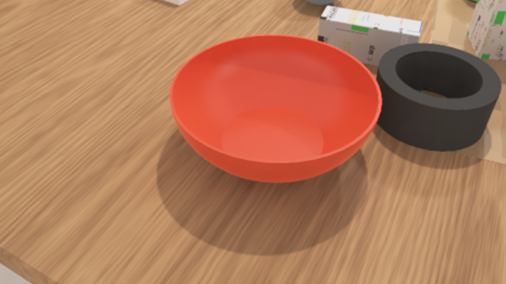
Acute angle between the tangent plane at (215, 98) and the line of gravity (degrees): 43°
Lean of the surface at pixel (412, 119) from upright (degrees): 0°
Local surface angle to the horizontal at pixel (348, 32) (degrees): 90°
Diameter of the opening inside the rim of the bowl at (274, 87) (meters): 0.170 m
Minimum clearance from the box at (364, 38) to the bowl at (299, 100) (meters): 0.073 m
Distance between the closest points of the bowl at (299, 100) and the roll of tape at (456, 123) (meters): 0.019 m
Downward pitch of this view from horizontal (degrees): 43°
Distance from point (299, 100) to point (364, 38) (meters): 0.114 m
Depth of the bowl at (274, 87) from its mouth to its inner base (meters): 0.058 m
